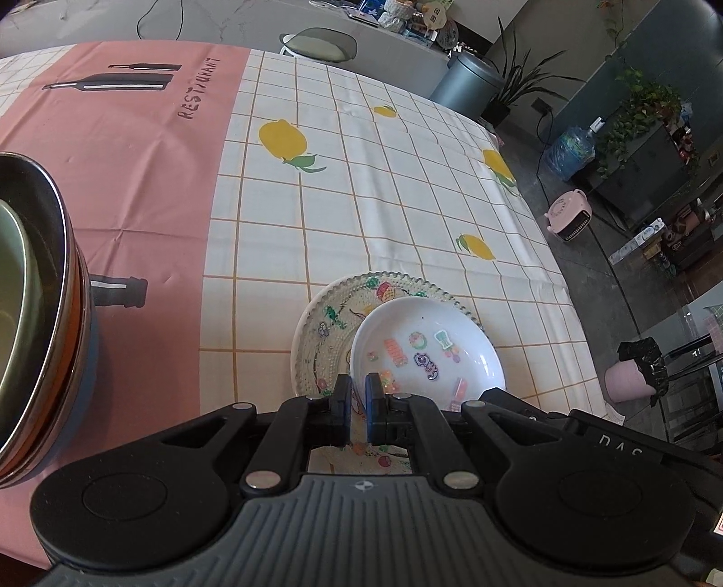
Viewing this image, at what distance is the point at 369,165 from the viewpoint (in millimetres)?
310

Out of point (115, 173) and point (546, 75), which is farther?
point (546, 75)

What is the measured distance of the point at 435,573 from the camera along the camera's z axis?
3.6 centimetres

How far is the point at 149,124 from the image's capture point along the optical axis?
222 mm

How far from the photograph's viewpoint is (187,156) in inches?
8.79

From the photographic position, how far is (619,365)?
38.89 inches

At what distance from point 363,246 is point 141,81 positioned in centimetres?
30.4

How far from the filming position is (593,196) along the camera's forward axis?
2.047 metres

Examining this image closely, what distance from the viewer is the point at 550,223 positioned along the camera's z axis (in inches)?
54.86

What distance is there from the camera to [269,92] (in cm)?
31.0

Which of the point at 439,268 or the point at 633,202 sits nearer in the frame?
the point at 439,268

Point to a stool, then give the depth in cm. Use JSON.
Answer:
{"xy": [318, 43], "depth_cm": 89.5}

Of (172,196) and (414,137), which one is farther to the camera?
(414,137)

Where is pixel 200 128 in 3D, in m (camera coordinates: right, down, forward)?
(-0.142, -0.153, 0.243)

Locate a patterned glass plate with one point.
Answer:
[326, 329]

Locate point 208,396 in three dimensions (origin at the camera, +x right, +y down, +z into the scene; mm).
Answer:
(-79, 48, 156)

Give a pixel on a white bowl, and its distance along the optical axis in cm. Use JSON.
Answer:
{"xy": [429, 347], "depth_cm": 19.2}

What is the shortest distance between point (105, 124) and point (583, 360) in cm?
53.7

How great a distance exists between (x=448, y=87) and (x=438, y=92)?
6.9 cm

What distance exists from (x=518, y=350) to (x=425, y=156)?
9.65 inches
